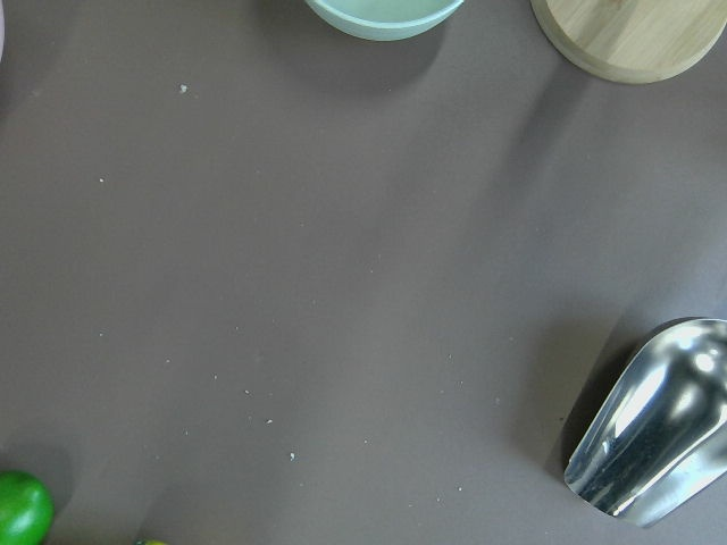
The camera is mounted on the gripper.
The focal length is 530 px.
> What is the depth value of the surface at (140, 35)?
0.358 metres.
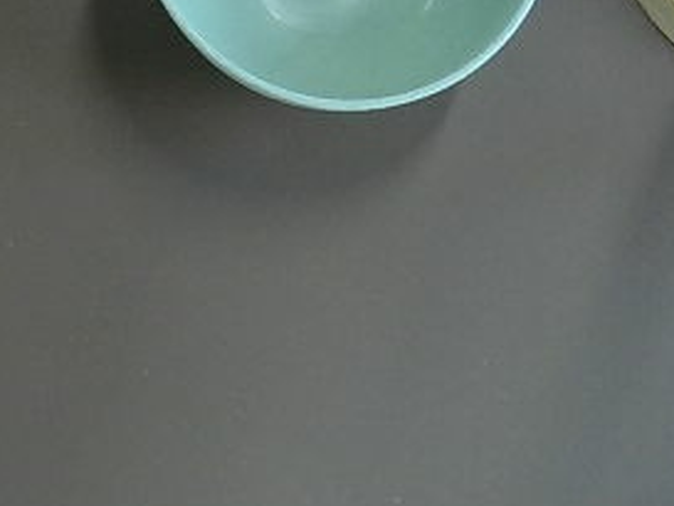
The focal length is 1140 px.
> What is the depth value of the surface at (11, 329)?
0.393 metres.
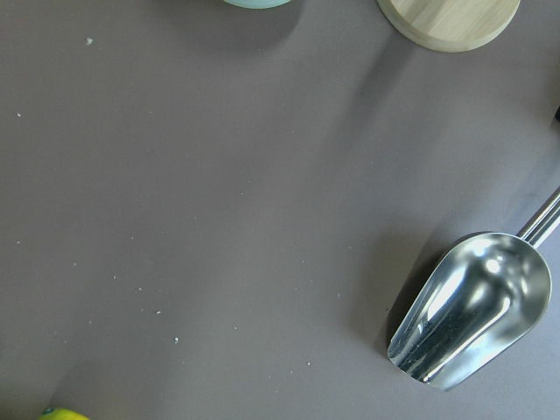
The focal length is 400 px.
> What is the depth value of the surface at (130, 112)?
0.337 metres.
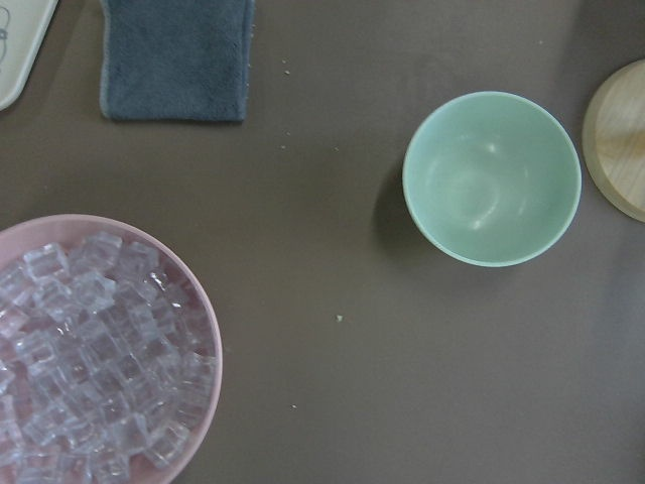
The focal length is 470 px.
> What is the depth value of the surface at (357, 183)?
0.406 metres.
